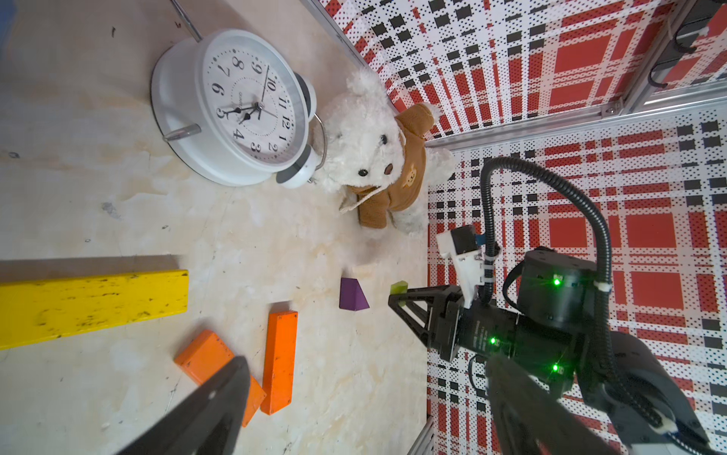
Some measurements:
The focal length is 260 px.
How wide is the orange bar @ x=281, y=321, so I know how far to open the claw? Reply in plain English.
31mm or so.
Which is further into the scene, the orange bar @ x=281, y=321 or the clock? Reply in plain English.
The orange bar is further away.
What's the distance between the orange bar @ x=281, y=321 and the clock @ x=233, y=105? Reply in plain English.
The distance is about 193mm.
